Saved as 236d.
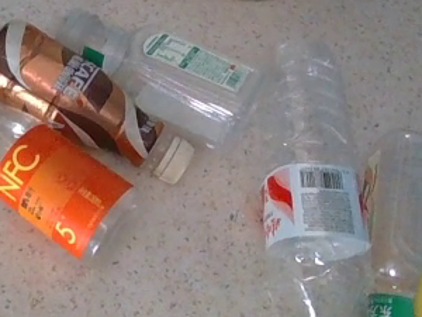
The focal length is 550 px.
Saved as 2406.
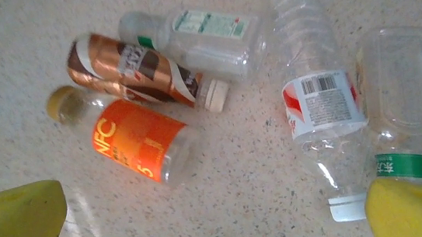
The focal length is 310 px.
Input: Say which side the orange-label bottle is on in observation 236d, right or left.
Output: left
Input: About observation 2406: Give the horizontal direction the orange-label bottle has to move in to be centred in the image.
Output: right
